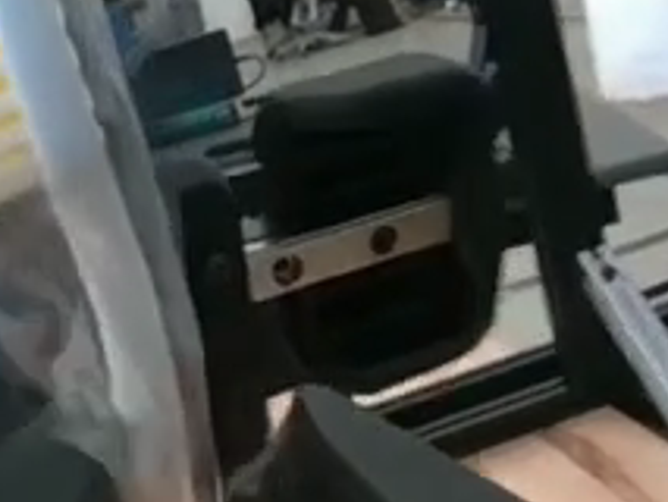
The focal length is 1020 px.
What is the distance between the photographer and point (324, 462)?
0.093m

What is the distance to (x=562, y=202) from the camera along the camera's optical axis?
2.428 feet

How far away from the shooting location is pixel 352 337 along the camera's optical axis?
0.197 m

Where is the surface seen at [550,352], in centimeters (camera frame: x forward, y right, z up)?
(84.1, 16.1, -7.9)

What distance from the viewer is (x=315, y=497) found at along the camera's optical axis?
0.095m

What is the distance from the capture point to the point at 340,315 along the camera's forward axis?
0.643 ft

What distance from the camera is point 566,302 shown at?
0.771 meters

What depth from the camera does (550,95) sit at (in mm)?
712

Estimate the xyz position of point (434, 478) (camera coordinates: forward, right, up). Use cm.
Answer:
(8.5, 0.7, -1.8)

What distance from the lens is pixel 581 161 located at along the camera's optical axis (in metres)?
0.735

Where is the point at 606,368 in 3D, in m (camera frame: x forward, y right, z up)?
(0.785, 0.188, -0.084)

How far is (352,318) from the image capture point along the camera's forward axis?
0.645ft
